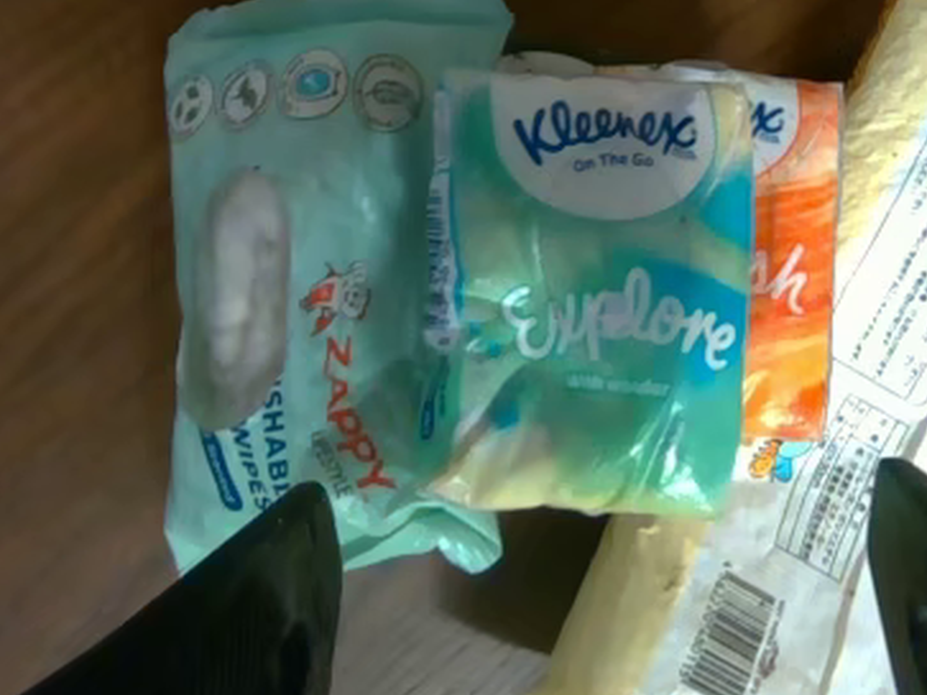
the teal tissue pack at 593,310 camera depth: 0.134 m.
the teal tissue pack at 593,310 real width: 0.052 m.
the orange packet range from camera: 0.164 m.
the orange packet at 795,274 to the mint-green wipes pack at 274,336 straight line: 0.101 m.
